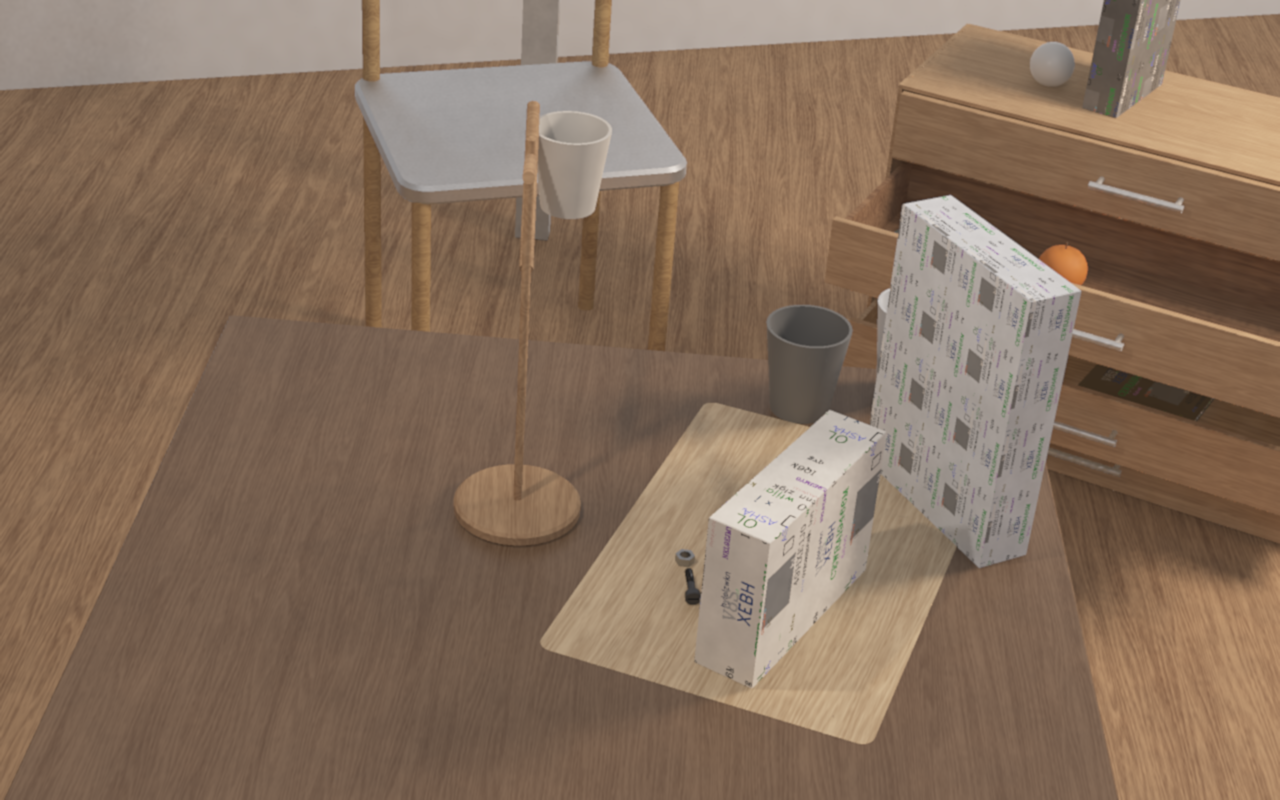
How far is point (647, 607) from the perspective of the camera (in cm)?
178.2

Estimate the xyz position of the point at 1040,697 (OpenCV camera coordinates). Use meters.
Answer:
(0.348, 0.258, 1.712)

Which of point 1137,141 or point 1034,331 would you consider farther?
point 1137,141

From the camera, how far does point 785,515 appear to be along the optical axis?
1.647 metres

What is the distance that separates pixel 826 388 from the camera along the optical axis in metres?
2.038

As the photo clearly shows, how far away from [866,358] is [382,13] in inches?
66.64

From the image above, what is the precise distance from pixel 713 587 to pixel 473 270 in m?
1.987

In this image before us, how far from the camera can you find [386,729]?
5.327ft

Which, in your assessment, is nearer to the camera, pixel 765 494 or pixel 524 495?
pixel 765 494

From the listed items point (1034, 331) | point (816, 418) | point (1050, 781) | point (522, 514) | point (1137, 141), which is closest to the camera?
point (1050, 781)

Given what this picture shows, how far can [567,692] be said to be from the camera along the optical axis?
1677mm

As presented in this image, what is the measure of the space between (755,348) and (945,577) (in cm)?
158.4

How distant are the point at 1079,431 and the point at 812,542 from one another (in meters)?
1.318

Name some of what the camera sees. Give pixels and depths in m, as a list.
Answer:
- bolt (691, 589): 1.784 m
- box (788, 547): 1.653 m

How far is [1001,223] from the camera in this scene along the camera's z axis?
3.062m

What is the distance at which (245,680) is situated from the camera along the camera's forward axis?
1664 millimetres

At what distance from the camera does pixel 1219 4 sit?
4.925 meters

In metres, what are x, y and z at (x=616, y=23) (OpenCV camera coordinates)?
(-0.053, -0.850, 4.454)
